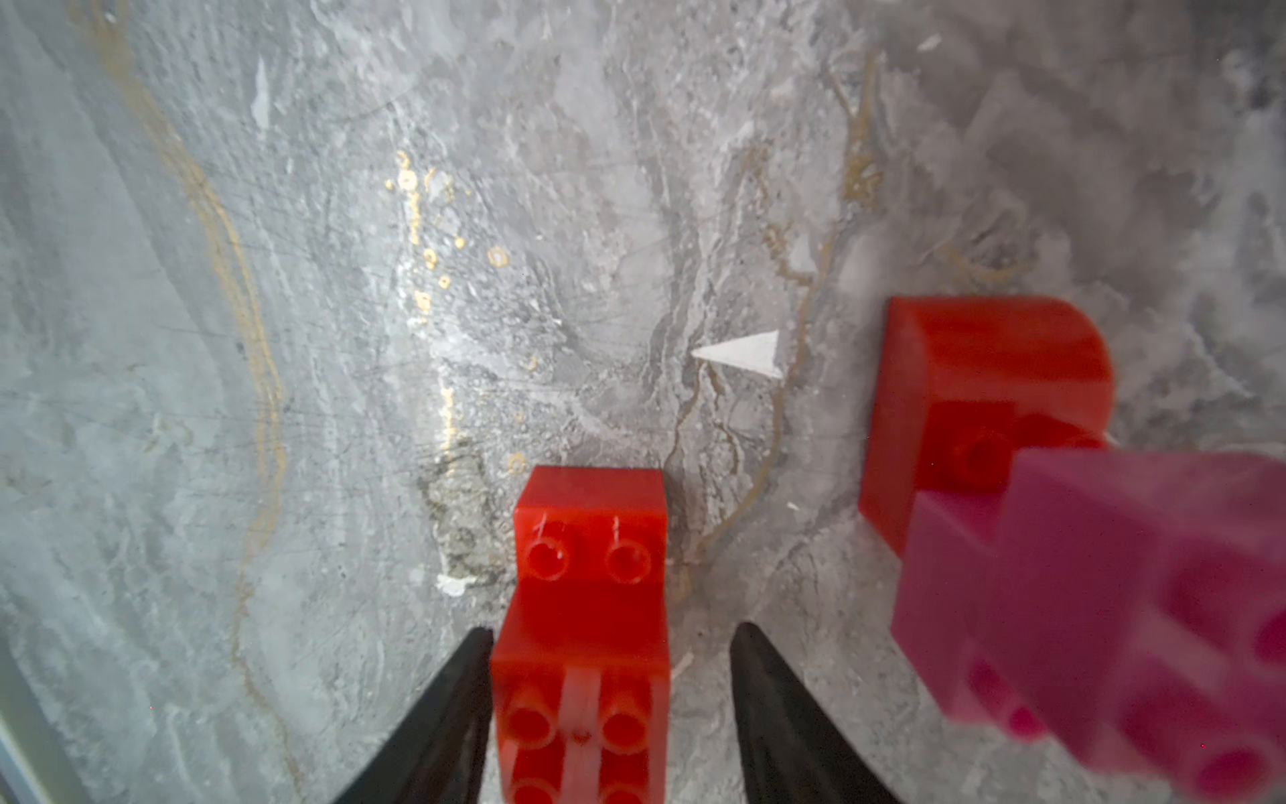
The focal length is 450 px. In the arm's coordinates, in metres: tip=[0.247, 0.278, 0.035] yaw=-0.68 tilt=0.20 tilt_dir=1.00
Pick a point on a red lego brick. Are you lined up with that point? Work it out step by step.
Red lego brick: pixel (993, 383)
Where the gripper would land: (620, 652)
Offset right in the image: about 0.066 m
Offset up in the image: about 0.056 m
Image right, in the arm's axes = (cos(yaw), sin(yaw)) = (cos(-0.68), sin(-0.68)) = (0.778, -0.629)
Image up, in the arm's axes = (-sin(yaw), cos(yaw)) = (0.629, 0.778)
Move = offset right * image right + offset up * image up = 0.066 * (0.778, -0.629) + 0.056 * (0.629, 0.778) = (0.087, 0.002) m
Target = tip + move = (0.247, 0.278) + (0.087, 0.002) = (0.334, 0.280) m
Length of the move = sqrt(0.087^2 + 0.002^2) = 0.087 m
Lined up (within 0.02 m)? 0.087 >= 0.02, so no
